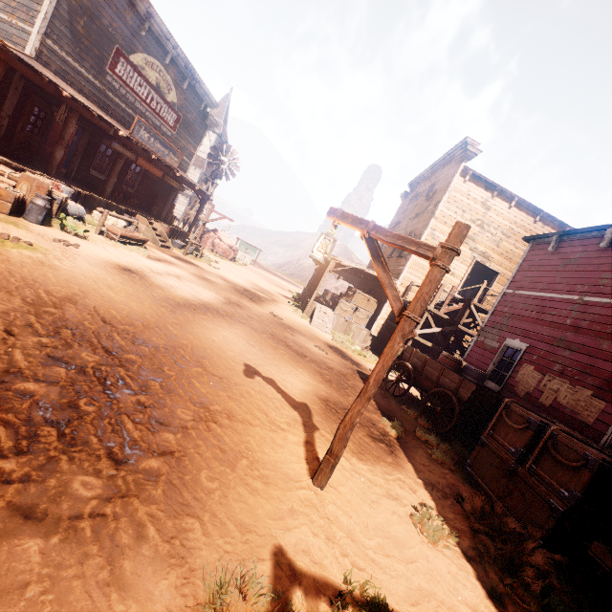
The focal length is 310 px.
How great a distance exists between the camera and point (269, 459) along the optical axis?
3.64 m

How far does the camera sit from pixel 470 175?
16.5 meters

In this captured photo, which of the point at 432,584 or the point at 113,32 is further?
the point at 113,32

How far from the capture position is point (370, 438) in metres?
5.72

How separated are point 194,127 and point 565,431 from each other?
21702 millimetres

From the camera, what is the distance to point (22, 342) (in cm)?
342

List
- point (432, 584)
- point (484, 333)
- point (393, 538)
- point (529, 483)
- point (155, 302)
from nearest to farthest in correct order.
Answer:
point (432, 584) < point (393, 538) < point (529, 483) < point (155, 302) < point (484, 333)

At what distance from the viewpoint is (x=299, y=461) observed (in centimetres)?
390

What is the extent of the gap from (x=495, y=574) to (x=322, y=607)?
2.78 metres

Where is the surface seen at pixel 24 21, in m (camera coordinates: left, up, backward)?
(9.22, 9.32, -10.02)

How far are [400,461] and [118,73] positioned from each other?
689 inches

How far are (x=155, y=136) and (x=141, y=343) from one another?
42.0ft

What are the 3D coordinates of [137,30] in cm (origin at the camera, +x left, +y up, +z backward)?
(704, 1150, -1276)

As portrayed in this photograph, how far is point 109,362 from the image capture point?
3898 millimetres

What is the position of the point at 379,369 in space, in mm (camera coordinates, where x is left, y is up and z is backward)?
(-823, -715, -3441)

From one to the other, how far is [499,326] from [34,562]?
40.4ft

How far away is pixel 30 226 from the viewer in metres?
7.74

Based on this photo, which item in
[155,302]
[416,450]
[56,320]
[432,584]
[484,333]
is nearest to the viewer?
[432,584]

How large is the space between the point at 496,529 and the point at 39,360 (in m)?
6.07

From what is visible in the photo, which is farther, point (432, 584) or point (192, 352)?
point (192, 352)

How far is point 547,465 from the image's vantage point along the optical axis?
199 inches

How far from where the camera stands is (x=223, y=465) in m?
3.16

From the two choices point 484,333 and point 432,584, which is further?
point 484,333
